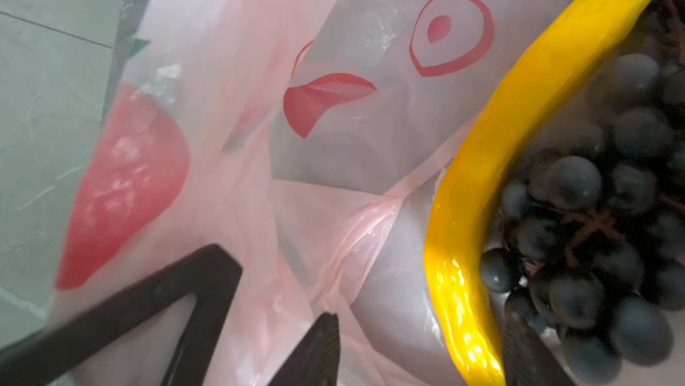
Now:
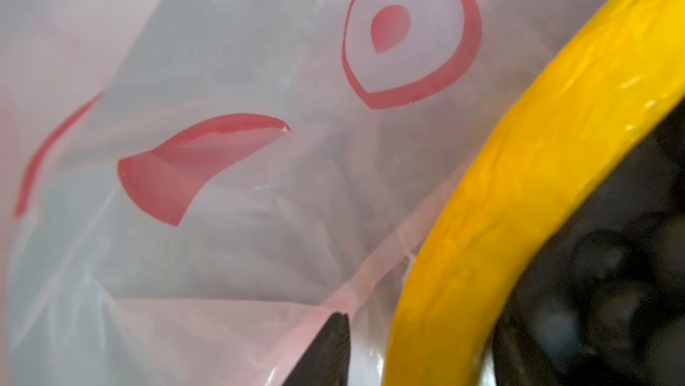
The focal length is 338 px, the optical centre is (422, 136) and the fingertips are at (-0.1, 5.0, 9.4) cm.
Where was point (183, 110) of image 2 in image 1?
[322, 67]
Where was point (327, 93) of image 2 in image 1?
[399, 66]
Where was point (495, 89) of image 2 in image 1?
[498, 68]
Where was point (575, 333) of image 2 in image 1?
[524, 192]
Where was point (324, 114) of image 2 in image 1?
[396, 80]
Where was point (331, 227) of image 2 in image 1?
[394, 148]
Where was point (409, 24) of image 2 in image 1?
[450, 27]
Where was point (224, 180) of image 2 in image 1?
[336, 110]
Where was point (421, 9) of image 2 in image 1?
[459, 18]
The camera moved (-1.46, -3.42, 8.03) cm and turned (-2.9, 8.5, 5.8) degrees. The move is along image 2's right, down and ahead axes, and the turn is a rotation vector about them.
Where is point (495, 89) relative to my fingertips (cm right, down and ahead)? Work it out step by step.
Same point in image 1: (498, 68)
Lens distortion: small
Corrected for the turn = (498, 68) rotated by (2.9, -8.5, -5.8) degrees = (439, 47)
Disparity in x = 439 − 495 = -56 px
Pixels from centre = 439 − 422 = 17 px
Depth = (focal length × move right − pixels from centre × move ahead) / disparity = (338 × (-1.46) − 17 × 8.03) / (-56) = (-493.48 − 136.51) / (-56) = -629.99 / (-56) = 11.2 cm
Right of the camera = (x − centre x) × depth / focal length = (495 − 422) × 11.2 / 338 = 2.4 cm
Down from the camera = (y − centre y) × depth / focal length = (89 − 136) × 11.2 / 338 = -1.6 cm
From the fingertips = (right, down, depth) − fingertips = (2.4, -1.6, 11.2) − (-0.1, 5.0, 9.4) = (2.5, -6.6, 1.8) cm
Is that point where the fingertips would close? no
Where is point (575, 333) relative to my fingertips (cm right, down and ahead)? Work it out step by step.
Same point in image 1: (524, 192)
Lens distortion: small
Corrected for the turn = (524, 192) rotated by (2.9, -8.5, -5.8) degrees = (475, 165)
Disparity in y = 165 − 333 = -168 px
Pixels from centre = 165 − 136 = 29 px
Depth = (focal length × move down − pixels from centre × move ahead) / disparity = (338 × (-3.42) − 29 × 8.03) / (-168) = (-1155.96 − 232.87) / (-168) = -1388.83 / (-168) = 8.3 cm
Right of the camera ≈ 3.8 cm
Down from the camera ≈ 4.5 cm
From the fingertips = (right, down, depth) − fingertips = (3.8, 4.5, 8.3) − (-0.1, 5.0, 9.4) = (3.9, -0.5, -1.1) cm
Is that point where the fingertips would close? maybe
